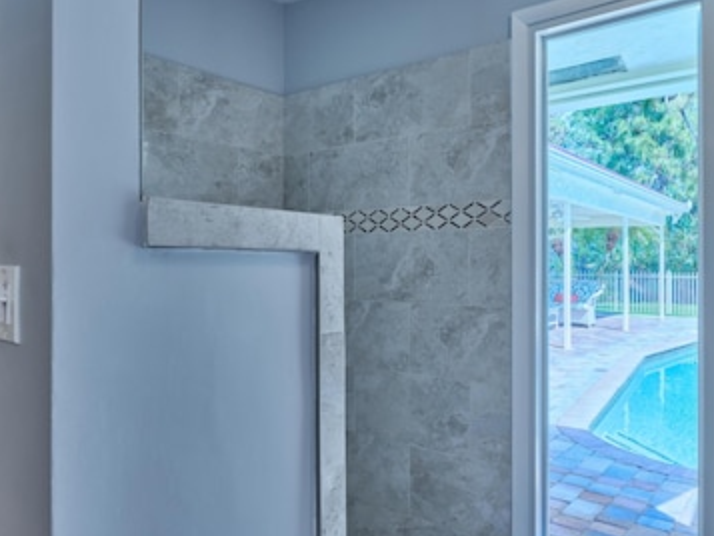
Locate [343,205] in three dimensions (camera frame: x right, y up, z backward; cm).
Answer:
(-6, 28, -276)

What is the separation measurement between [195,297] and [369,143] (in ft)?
5.52

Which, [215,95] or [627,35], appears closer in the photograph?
[627,35]

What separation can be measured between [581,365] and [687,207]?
72 cm

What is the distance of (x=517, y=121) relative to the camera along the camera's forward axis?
222 centimetres

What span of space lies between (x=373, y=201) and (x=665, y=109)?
1168mm

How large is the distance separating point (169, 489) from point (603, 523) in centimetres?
189

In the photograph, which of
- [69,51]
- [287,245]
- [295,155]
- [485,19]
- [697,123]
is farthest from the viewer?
[295,155]

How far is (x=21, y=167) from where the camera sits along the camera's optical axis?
0.98 meters

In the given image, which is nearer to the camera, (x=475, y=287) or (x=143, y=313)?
(x=143, y=313)

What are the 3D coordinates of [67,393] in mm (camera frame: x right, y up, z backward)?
(-444, -191, -933)

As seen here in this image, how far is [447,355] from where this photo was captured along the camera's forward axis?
243 centimetres

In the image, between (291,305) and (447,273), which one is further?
(447,273)

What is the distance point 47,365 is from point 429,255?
5.72ft

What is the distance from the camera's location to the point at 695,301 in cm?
194

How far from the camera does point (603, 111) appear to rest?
90.7 inches

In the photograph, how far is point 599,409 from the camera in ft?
7.95

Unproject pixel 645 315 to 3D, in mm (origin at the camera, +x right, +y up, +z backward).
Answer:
(1028, -168, -2174)

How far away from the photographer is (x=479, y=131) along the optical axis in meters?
2.34

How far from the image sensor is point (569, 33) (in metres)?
2.18

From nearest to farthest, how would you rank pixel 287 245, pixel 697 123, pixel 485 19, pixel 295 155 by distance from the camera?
1. pixel 287 245
2. pixel 697 123
3. pixel 485 19
4. pixel 295 155

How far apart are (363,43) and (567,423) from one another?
181 centimetres

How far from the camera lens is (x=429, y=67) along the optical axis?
2.47 m
